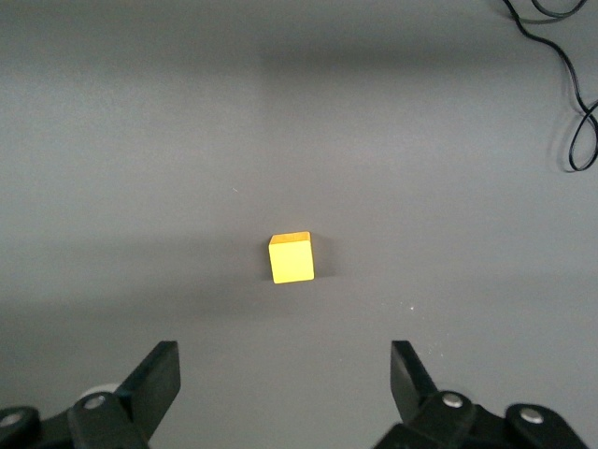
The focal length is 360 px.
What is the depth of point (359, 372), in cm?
52.5
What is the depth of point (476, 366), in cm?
52.2
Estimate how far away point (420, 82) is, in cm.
44.2
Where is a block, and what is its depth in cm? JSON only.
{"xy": [291, 257], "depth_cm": 43.7}
